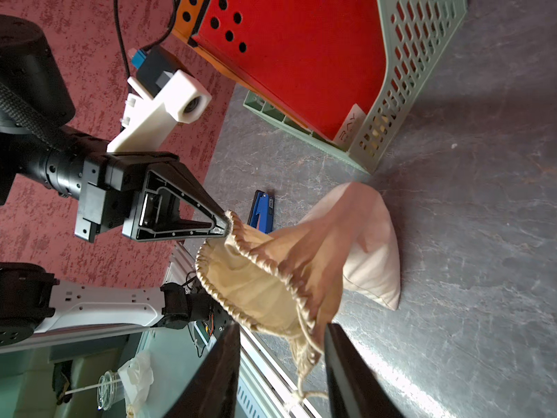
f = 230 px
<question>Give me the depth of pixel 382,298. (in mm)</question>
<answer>322 mm</answer>
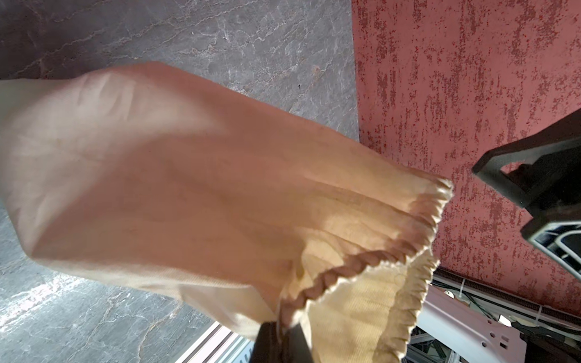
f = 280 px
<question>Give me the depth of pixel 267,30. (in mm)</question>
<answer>395 mm</answer>
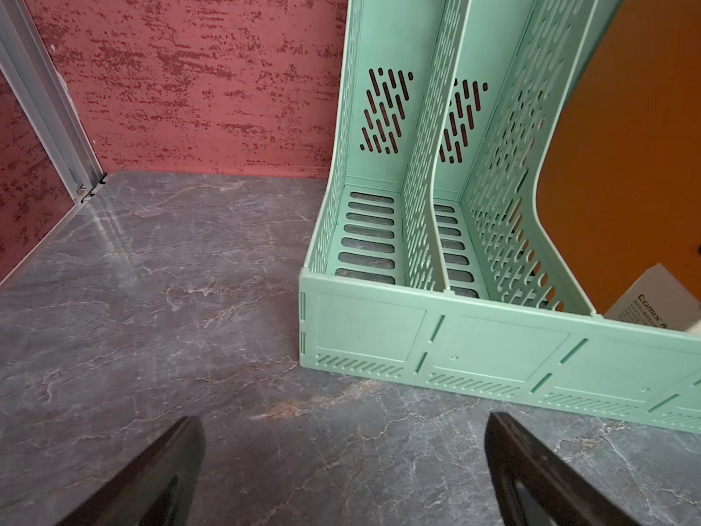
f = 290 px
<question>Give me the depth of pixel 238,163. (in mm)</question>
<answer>418 mm</answer>
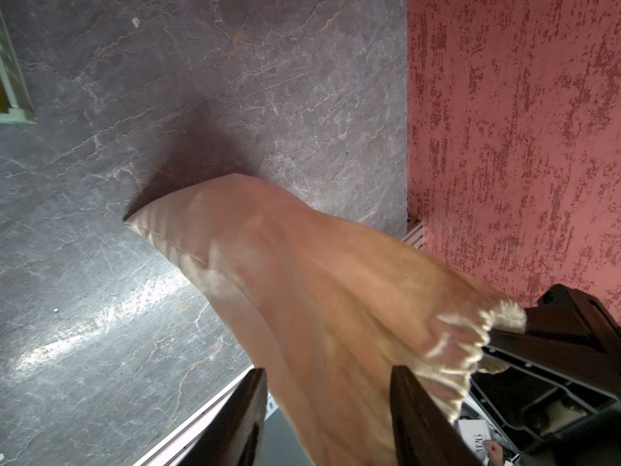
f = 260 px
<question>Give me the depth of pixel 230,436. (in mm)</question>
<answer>67 mm</answer>
